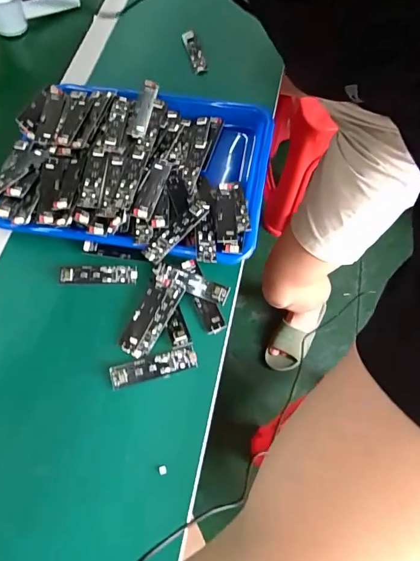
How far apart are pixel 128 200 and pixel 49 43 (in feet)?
1.623

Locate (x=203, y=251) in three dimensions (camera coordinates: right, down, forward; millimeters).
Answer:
(-8, -33, 441)

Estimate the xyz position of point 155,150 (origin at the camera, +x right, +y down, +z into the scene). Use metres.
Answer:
(-0.072, -0.172, 0.513)

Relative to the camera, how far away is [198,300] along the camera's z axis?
0.448 m

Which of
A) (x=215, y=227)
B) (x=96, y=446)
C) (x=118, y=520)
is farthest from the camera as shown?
(x=215, y=227)

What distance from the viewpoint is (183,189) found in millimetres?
480

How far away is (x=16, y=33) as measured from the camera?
26.13 inches

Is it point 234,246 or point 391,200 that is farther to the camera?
point 391,200

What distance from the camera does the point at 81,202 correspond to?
0.458 metres

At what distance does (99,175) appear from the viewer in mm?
474

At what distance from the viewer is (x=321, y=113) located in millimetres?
913

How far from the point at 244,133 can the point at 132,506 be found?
46.7cm

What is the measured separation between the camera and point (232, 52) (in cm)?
60.7

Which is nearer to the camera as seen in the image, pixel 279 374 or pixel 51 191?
pixel 51 191

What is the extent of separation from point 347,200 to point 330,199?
31 mm

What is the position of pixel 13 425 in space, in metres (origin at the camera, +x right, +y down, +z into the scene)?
(-0.211, 0.155, 0.418)

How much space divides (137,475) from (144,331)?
0.145 m

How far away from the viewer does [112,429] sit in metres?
0.408

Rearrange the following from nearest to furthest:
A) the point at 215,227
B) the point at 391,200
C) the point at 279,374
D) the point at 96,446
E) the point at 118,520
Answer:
the point at 118,520
the point at 96,446
the point at 215,227
the point at 391,200
the point at 279,374

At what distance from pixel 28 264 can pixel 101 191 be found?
0.436 feet

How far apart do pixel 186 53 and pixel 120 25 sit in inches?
4.74

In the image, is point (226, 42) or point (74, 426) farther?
point (226, 42)

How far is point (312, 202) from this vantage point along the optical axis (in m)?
0.656
